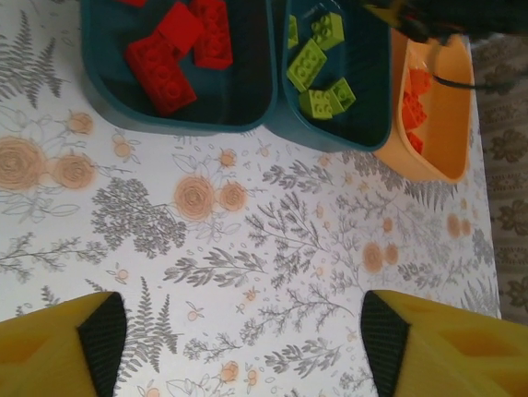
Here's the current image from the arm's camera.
Looking at this wrist-camera photo, should the end effector go up or down to be pointed right at the red lego at (213, 54)?
Up.
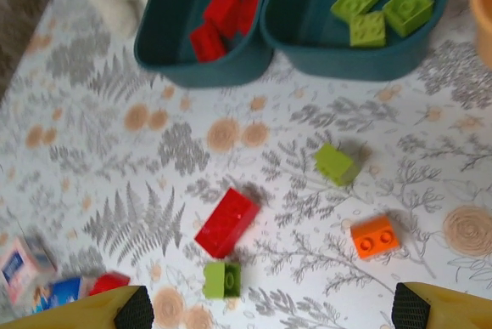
Looking at this wrist-camera photo, should the end effector go up or down to be pointed right at the green lego at (408, 11)?
Up.
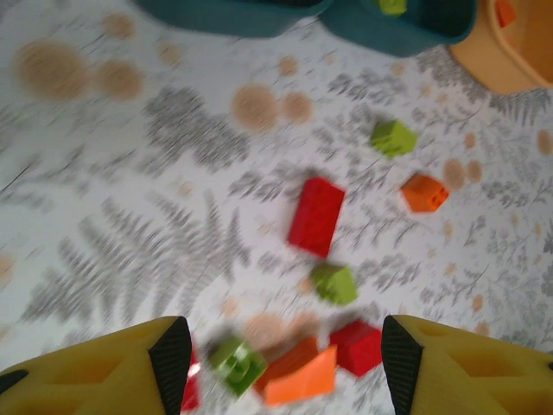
Looking at this wrist-camera photo, should the end effector go up or down to be pointed right at the teal tub at (450, 25)?
Up.
